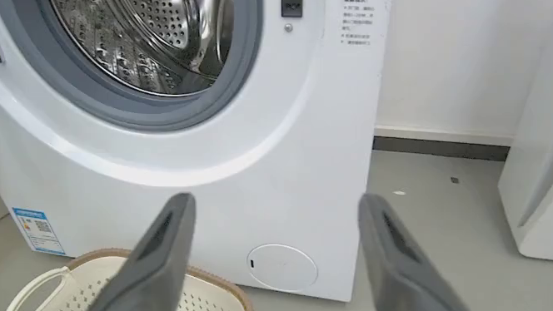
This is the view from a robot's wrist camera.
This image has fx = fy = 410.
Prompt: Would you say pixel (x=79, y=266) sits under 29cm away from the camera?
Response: no

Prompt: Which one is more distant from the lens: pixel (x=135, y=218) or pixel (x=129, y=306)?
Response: pixel (x=135, y=218)

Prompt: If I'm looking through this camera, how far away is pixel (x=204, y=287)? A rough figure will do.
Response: approx. 57cm

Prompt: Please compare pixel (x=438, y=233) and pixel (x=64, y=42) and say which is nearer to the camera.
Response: pixel (x=64, y=42)

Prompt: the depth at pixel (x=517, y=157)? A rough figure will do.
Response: approx. 79cm

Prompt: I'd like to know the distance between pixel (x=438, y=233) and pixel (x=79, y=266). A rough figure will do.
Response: approx. 66cm

